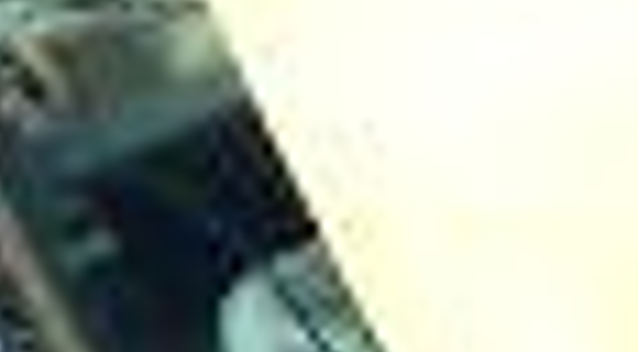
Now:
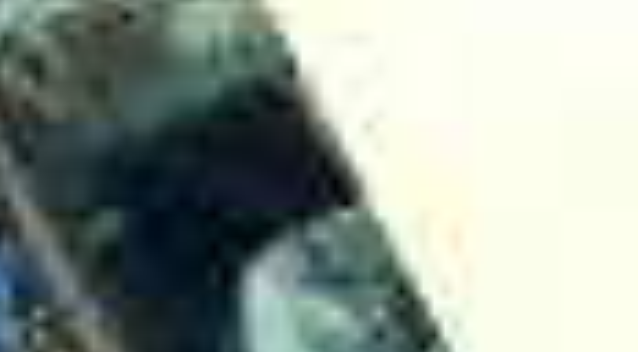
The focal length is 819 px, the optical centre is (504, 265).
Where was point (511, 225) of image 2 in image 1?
[447, 244]
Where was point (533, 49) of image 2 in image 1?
[460, 57]
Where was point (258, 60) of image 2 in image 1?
[240, 81]
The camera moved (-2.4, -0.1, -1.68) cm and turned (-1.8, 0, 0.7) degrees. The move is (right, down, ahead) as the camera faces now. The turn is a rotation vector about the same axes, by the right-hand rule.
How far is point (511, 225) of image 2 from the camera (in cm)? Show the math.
Same point in image 1: (447, 244)
Lens distortion: small
Corrected for the turn = (447, 244) rotated by (1.8, 0, -0.7) degrees = (447, 219)
Disparity in x = 447 - 511 = -64 px
Pixels from centre = 447 - 504 = -57 px
Depth = (focal length * move right - pixels from centre * move ahead) / disparity = (819 * (-2.4) - (-57) * (-1.68)) / (-64) = (-1965.6 - 95.76) / (-64) = -2061.36 / (-64) = 32.2 cm
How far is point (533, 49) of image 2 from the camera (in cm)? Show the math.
Same point in image 1: (460, 57)
Lens distortion: small
Corrected for the turn = (460, 57) rotated by (1.8, 0, -0.7) degrees = (457, 30)
Disparity in x = 457 - 533 = -76 px
Pixels from centre = 457 - 504 = -47 px
Depth = (focal length * move right - pixels from centre * move ahead) / disparity = (819 * (-2.4) - (-47) * (-1.68)) / (-76) = (-1965.6 - 78.96) / (-76) = -2044.56 / (-76) = 26.9 cm
